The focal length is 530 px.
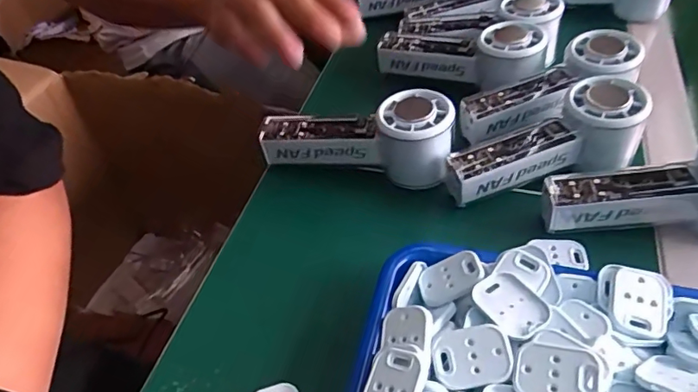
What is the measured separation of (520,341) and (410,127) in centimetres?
17.0

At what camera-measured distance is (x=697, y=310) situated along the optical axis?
0.298m

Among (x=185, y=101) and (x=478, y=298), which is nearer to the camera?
(x=478, y=298)

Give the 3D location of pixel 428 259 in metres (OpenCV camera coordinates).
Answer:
(0.050, 0.040, 0.335)

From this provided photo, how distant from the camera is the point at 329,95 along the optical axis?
58.1 cm

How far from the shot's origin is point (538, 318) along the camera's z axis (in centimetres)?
28.1

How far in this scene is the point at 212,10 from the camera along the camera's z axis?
42.1cm

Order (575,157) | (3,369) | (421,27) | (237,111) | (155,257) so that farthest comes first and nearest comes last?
(155,257) > (237,111) > (421,27) > (575,157) > (3,369)

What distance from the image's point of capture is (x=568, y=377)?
0.253 metres

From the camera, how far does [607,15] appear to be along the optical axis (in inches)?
22.47

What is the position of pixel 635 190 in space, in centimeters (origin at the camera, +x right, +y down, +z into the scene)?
(18.9, -0.4, 35.2)

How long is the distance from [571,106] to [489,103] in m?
0.066

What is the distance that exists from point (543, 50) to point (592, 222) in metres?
0.157

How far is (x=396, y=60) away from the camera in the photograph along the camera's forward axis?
512mm

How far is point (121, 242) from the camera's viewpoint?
1016 millimetres

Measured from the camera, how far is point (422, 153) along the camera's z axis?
39.5 centimetres

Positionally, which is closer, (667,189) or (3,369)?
(3,369)

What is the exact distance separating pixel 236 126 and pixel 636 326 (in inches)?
24.72

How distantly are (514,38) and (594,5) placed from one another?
0.187 metres

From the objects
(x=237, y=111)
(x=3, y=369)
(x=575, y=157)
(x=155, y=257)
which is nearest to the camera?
(x=3, y=369)

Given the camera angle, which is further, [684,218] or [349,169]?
[349,169]

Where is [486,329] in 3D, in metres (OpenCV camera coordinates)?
(0.071, 0.069, 0.276)

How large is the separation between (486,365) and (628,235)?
17.3cm
